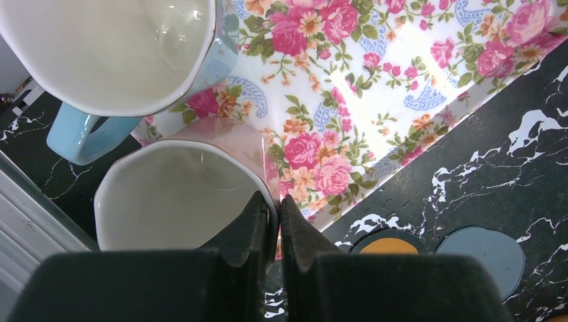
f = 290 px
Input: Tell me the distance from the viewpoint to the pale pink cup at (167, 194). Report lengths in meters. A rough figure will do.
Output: 0.17
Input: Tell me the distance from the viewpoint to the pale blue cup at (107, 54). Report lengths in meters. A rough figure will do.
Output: 0.14
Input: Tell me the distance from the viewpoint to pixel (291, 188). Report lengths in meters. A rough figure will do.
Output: 0.24
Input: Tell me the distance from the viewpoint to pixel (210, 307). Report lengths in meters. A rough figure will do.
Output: 0.03
